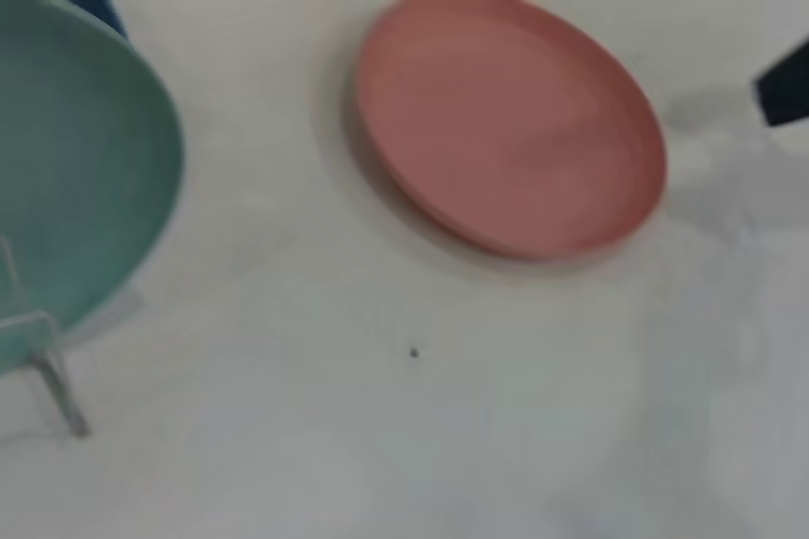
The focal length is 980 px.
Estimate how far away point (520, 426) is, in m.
0.508
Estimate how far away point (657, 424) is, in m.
0.545
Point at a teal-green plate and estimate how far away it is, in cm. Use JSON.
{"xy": [90, 128], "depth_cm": 37.1}
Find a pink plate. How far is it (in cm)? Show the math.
Position in the image: (506, 120)
Edge pixels: (373, 28), (642, 221)
Size in pixels = √((642 - 373)² + (221 - 28)²) = 331 px
Physical size ≈ 19.5 cm
Distance = focal length · physical size / size in pixels = 980 · 19.5 / 331 = 57.7 cm
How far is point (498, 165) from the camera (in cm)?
58.7
